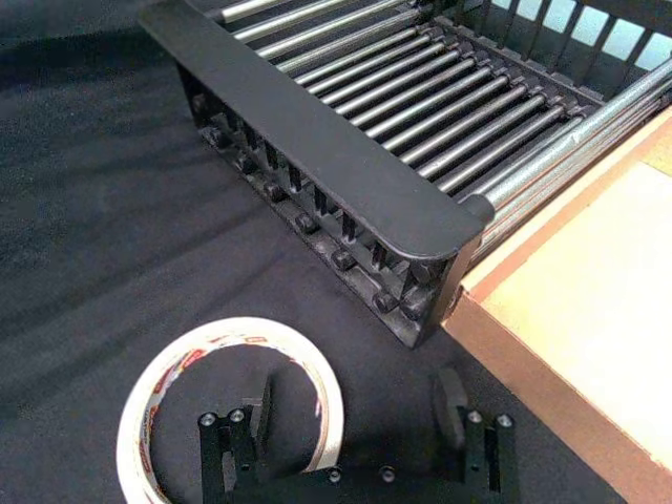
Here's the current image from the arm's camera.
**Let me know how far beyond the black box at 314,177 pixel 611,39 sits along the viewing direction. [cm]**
Pixel 611,39 sits 21.4 cm further back.

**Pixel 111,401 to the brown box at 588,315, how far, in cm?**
Best guess: 23.3 cm.

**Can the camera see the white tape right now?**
yes

